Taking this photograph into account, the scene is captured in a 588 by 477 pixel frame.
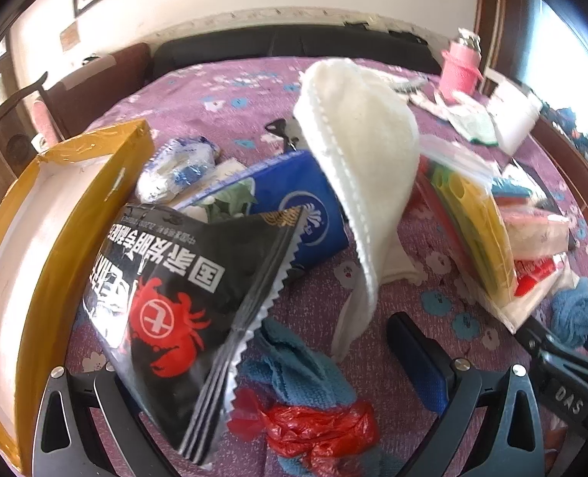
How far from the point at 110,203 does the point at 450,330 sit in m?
0.24

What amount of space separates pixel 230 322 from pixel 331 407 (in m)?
0.04

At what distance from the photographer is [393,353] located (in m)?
0.10

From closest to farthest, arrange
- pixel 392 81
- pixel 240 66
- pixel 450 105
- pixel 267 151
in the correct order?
pixel 267 151
pixel 450 105
pixel 392 81
pixel 240 66

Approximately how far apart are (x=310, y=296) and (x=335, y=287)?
0.01 metres

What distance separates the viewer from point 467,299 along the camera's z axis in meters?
0.11

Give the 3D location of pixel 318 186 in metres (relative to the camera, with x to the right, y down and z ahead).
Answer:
(0.010, -0.022, 0.099)

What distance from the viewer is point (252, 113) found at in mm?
242

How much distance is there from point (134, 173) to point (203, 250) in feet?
0.52

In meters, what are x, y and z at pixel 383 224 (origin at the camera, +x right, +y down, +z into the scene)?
(0.026, -0.004, 0.064)

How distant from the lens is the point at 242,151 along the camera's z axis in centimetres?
19.5

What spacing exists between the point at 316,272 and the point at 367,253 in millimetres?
69

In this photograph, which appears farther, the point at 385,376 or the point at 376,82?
the point at 385,376

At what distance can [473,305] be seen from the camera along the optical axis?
0.11 metres

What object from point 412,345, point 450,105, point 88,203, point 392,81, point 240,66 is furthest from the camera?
point 240,66

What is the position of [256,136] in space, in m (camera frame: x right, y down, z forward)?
(-0.036, -0.098, 0.211)

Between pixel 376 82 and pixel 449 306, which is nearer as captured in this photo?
pixel 376 82

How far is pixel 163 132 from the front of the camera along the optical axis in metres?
0.22

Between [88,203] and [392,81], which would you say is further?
[392,81]

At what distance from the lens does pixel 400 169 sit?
0.06 metres

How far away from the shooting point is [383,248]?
6.6cm

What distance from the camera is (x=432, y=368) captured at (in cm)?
6.6

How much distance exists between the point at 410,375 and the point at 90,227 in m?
0.20
